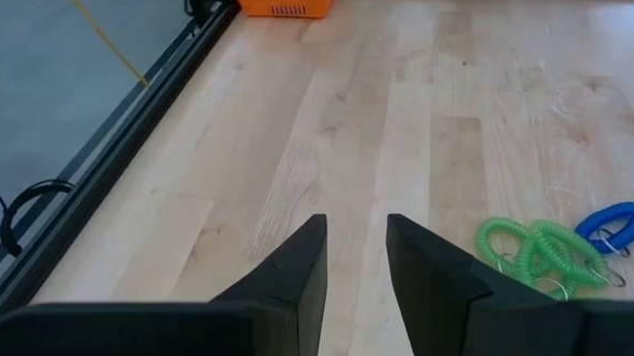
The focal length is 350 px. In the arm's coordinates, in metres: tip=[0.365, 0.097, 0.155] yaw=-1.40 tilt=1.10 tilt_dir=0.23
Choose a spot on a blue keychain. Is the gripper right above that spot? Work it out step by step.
Blue keychain: at (612, 242)
Going straight down, the gripper lands: below the image
Offset right in the image ~ 0.187 m
Offset up in the image ~ 0.070 m
Image right, in the arm's axes = (cos(yaw), sin(yaw)) = (cos(-1.40), sin(-1.40)) = (0.170, -0.985)
Image up, in the arm's axes = (-sin(yaw), cos(yaw)) = (0.985, 0.170)
Move = offset right * image right + offset up * image up = 0.187 * (0.170, -0.985) + 0.070 * (0.985, 0.170) = (0.101, -0.172) m
Target = tip + move = (0.365, 0.097) + (0.101, -0.172) = (0.466, -0.075) m
Distance to move = sqrt(0.101**2 + (-0.172)**2) = 0.199 m
Lined up (within 0.02 m)? 0.199 >= 0.02, so no
